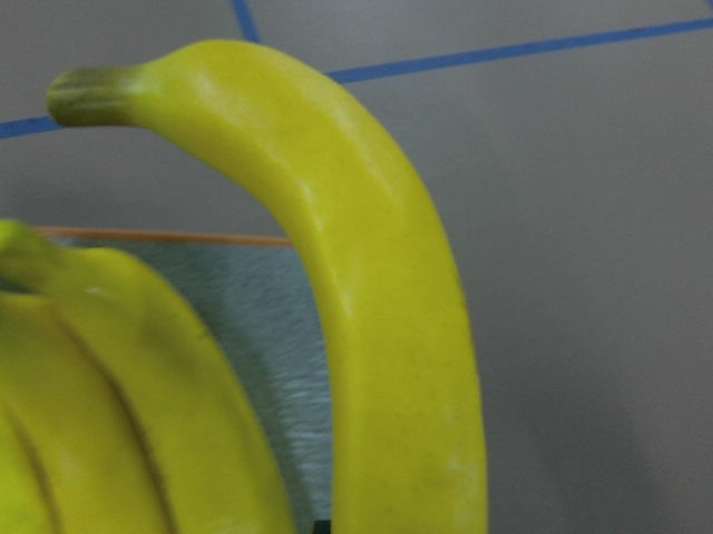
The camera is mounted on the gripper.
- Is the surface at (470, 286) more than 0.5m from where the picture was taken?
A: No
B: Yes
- A: No
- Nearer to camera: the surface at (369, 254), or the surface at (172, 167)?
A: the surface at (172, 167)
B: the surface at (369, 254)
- B: the surface at (369, 254)
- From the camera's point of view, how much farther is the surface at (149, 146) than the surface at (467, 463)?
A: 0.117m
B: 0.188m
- B: 0.188m
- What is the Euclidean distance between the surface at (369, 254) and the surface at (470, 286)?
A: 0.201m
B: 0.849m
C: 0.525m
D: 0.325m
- A: 0.201m
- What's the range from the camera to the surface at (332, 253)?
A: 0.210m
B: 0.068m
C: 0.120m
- C: 0.120m
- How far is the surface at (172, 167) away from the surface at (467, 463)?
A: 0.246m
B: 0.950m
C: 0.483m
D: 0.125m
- A: 0.246m
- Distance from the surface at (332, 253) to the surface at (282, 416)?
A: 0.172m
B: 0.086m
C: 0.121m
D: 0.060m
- C: 0.121m
